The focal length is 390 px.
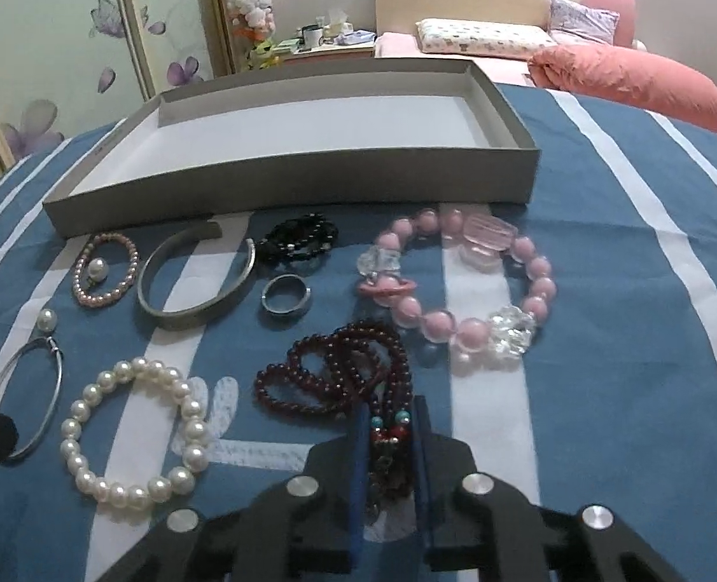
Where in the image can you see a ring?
(285, 295)

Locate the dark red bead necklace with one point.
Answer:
(340, 376)

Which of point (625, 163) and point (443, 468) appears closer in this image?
point (443, 468)

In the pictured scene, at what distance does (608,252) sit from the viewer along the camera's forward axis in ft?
0.56

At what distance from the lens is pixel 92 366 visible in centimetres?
15.0

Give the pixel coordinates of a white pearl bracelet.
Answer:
(135, 429)

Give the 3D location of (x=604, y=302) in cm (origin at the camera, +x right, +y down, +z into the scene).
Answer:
(10.8, 0.4, 14.8)

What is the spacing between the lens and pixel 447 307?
154mm

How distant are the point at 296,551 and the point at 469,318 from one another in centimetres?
11.2

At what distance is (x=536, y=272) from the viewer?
0.511 feet

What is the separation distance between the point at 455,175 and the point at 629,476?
0.512ft

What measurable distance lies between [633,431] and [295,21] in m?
2.31

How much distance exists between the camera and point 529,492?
0.332 ft

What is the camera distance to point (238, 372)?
0.14 meters

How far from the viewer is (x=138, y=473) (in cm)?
11.6

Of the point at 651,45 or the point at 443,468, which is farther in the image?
the point at 651,45

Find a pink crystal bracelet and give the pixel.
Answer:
[457,290]

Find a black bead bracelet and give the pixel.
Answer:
[299, 238]

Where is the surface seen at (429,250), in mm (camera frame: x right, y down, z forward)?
(32, -19, 179)

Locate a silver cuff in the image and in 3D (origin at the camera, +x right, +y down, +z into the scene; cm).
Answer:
(197,283), at (-7.8, -0.5, 17.9)

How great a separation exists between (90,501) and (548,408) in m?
0.17

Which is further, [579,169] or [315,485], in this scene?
[579,169]

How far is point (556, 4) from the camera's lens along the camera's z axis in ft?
4.66
